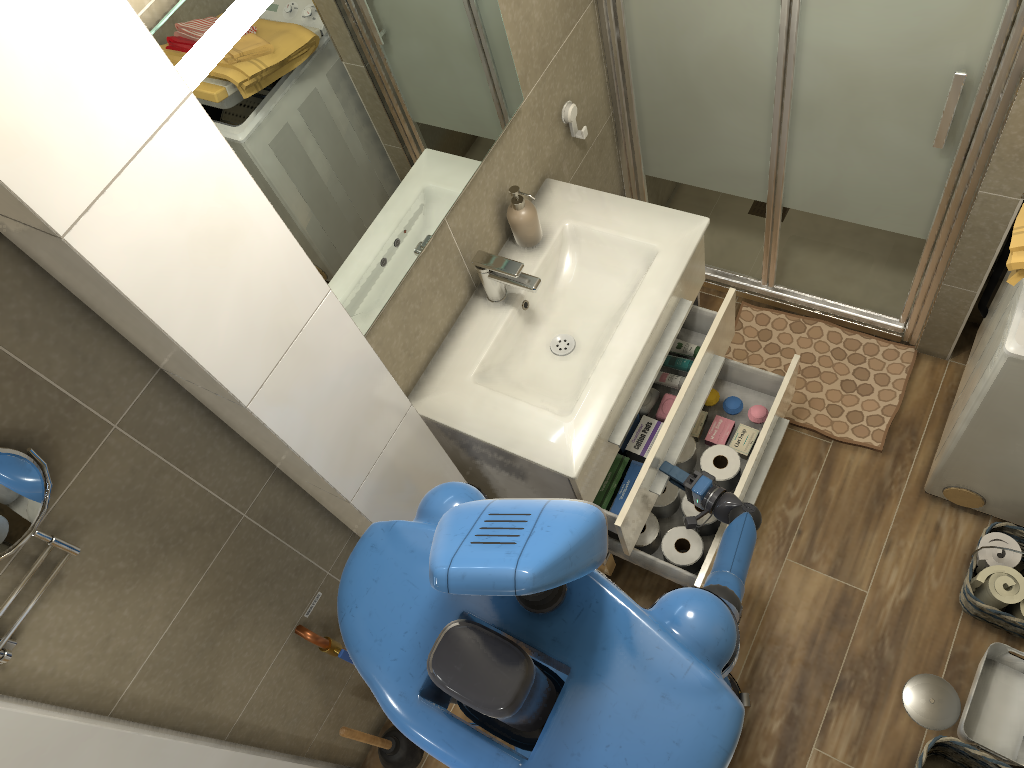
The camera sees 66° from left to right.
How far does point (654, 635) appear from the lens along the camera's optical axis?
1124 millimetres

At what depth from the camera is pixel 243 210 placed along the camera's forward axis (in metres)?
1.006

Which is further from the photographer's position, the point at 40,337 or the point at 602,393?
the point at 602,393

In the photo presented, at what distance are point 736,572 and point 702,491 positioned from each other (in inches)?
9.45

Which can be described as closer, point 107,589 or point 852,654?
point 107,589

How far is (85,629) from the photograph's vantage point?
1.241m

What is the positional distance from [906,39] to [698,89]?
53.7 centimetres

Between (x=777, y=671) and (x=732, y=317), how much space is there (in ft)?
3.185

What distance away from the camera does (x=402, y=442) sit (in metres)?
1.534

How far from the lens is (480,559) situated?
0.905 meters

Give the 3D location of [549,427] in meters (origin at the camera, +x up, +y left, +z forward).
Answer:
(-0.094, -0.081, 1.720)

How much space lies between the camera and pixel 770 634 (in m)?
2.214

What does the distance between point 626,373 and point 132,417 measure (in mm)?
991

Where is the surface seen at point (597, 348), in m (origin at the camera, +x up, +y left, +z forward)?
(0.084, -0.202, 1.880)

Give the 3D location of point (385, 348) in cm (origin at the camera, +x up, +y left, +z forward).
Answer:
(7.6, 27.1, 170.3)

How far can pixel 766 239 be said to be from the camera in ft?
8.136

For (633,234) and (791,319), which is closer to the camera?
(633,234)

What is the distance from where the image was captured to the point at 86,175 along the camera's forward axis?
32.02 inches

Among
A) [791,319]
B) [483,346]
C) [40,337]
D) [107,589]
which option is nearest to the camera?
[40,337]

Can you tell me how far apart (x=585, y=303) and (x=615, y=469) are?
44.4 centimetres

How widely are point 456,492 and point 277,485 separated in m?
0.416

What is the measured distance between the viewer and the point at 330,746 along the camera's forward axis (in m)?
2.080

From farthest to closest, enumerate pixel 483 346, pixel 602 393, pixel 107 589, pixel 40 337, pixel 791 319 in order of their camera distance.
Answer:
pixel 791 319 > pixel 483 346 > pixel 602 393 > pixel 107 589 > pixel 40 337
